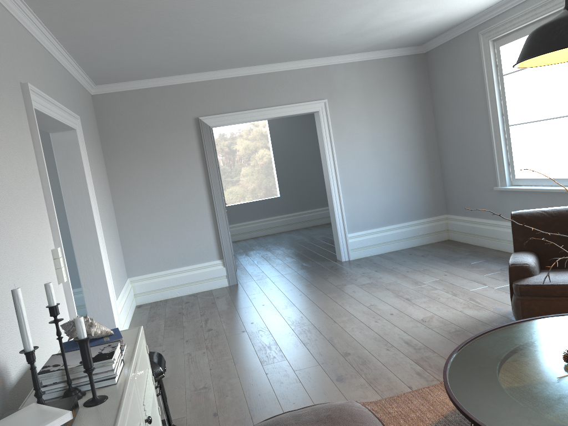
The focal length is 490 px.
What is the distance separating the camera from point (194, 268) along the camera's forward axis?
6.33 meters

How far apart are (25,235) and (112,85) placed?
3804mm

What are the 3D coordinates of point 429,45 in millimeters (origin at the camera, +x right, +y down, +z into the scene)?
(1968, -2218, 6650)

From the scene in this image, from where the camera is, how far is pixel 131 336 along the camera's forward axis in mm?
2353

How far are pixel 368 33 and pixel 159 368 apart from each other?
4.34 metres

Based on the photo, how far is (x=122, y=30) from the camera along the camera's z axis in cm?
403

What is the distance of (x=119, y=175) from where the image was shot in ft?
20.0

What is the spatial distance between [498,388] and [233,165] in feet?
36.9

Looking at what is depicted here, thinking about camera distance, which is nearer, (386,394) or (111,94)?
(386,394)

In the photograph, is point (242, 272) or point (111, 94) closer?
point (111, 94)

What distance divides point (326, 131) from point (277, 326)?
10.1ft

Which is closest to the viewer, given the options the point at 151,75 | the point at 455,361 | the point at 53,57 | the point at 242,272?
the point at 455,361

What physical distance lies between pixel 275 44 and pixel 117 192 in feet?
8.66

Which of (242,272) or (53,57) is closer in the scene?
(53,57)

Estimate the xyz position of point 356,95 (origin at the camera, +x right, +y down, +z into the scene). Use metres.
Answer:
(0.99, -1.55, 6.68)

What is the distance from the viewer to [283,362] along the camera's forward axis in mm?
3656

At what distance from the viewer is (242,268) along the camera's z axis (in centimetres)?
744

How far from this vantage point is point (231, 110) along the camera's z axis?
6.33m

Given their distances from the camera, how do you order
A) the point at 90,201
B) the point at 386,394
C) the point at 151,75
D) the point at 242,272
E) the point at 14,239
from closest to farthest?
the point at 14,239 < the point at 386,394 < the point at 90,201 < the point at 151,75 < the point at 242,272

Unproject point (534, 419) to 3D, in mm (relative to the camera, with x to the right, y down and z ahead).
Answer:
(829, 691, 1624)

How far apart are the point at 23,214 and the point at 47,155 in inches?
144

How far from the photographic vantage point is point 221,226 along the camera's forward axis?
6.37 m

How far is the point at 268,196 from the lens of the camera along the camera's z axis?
13.0 m
